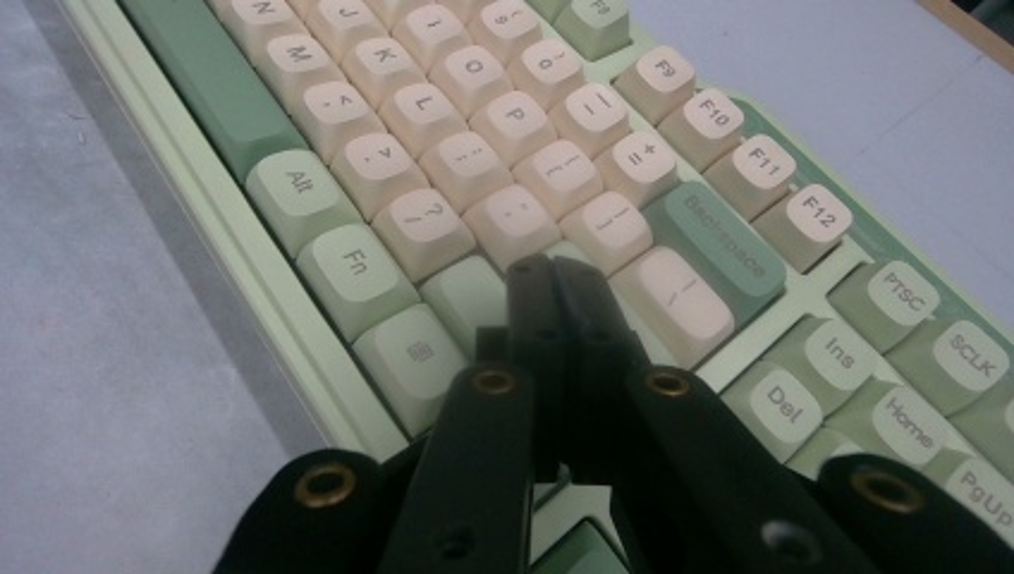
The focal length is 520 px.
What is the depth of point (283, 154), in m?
0.115
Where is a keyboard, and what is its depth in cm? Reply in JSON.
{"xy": [400, 142], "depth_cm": 12.9}
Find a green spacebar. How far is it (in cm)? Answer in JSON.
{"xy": [245, 123], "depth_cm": 11.8}
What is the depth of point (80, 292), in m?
0.119
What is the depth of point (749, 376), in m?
0.115
